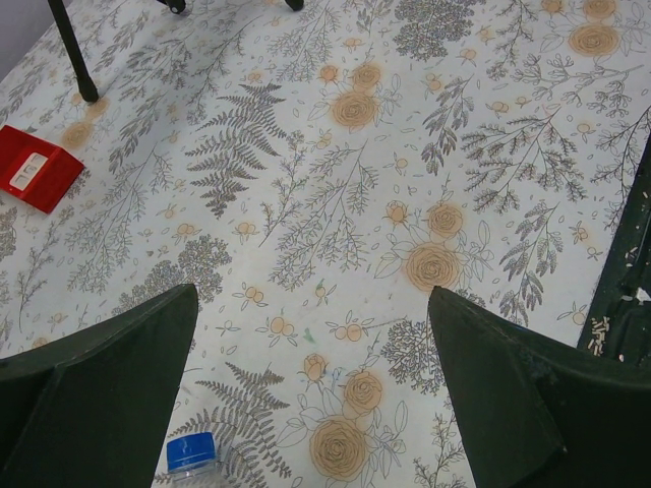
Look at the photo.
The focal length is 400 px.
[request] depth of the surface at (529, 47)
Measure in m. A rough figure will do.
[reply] 0.36 metres
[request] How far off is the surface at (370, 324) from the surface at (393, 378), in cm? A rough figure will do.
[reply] 4 centimetres
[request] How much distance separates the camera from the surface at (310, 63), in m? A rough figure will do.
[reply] 0.41 metres
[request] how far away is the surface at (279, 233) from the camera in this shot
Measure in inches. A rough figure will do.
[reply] 14 inches
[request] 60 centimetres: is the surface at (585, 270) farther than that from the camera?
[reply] no
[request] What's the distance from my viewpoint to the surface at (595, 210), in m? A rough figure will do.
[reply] 0.30 metres
